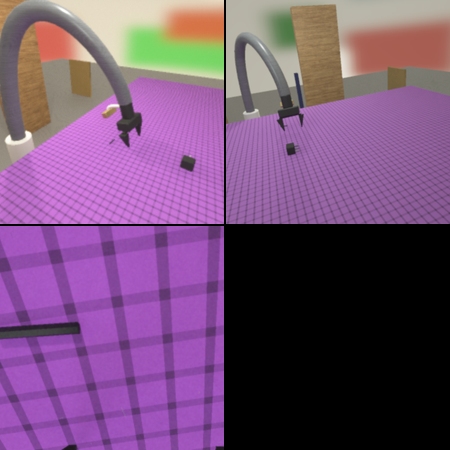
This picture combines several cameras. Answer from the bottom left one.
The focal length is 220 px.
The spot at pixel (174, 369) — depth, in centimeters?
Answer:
10.7 cm
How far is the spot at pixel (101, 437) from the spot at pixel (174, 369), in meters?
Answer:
0.060 m
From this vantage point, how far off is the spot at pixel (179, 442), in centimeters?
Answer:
12.6 cm
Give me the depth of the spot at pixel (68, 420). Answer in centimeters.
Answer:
12.0 cm
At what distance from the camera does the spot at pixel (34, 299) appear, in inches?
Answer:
3.8 in
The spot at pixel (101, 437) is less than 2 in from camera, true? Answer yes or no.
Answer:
No
